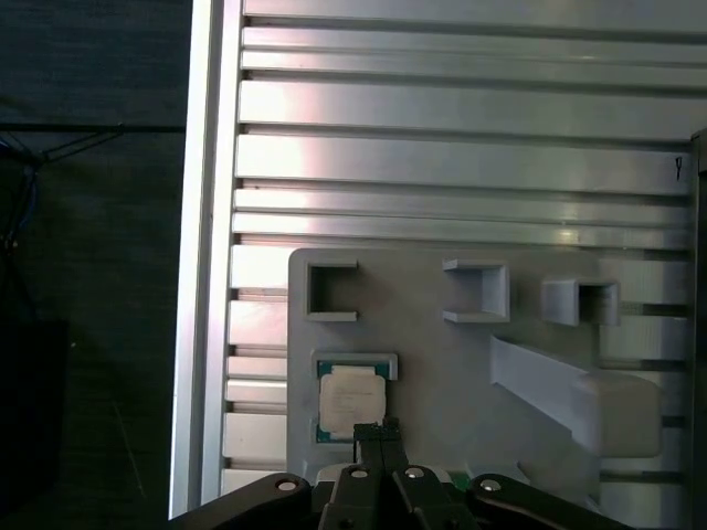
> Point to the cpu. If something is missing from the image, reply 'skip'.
column 351, row 401
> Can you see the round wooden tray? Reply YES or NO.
NO
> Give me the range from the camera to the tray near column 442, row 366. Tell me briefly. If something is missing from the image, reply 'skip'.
Maybe 30.4 centimeters.
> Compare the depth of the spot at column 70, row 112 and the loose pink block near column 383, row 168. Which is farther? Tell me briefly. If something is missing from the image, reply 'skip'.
skip
